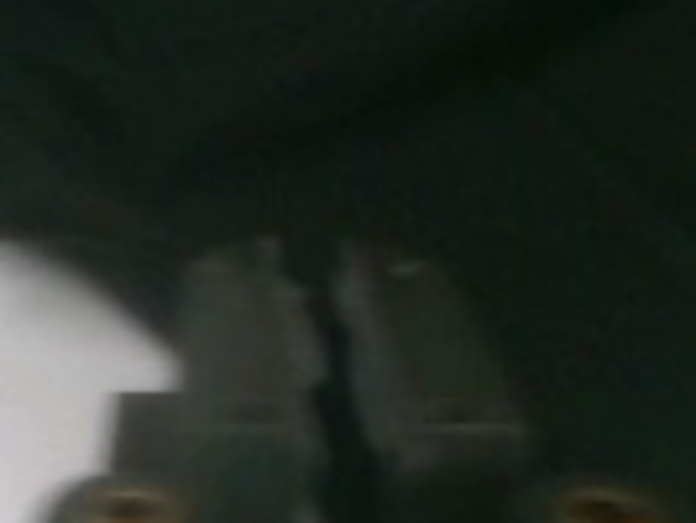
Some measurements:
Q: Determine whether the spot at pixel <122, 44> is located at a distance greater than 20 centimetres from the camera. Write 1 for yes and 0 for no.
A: 0
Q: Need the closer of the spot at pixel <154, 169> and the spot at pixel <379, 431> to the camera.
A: spot at pixel <379, 431>
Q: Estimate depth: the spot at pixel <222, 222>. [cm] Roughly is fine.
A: 11
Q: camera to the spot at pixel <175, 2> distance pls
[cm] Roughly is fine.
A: 11
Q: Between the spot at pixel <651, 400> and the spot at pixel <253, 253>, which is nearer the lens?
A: spot at pixel <253, 253>
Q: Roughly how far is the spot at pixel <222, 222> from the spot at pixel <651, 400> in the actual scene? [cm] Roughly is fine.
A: 5
